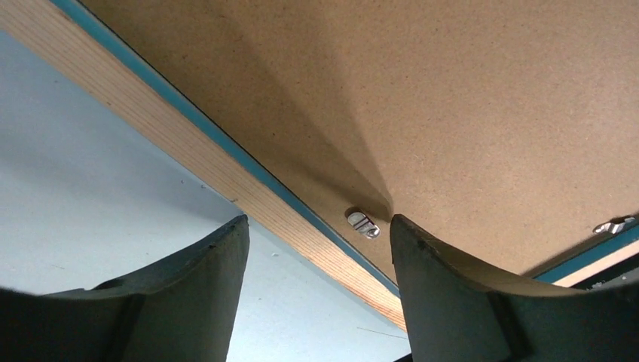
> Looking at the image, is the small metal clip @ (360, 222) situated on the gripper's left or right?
right
